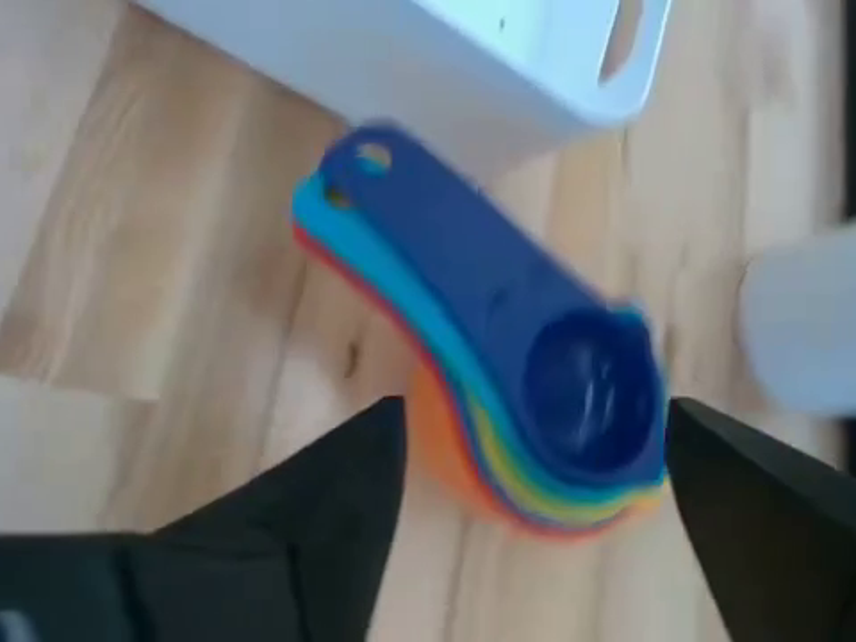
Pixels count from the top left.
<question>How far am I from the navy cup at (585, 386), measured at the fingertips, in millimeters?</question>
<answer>approximately 71 mm</answer>
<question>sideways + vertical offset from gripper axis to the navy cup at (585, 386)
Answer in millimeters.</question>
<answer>right by 20 mm and down by 24 mm</answer>
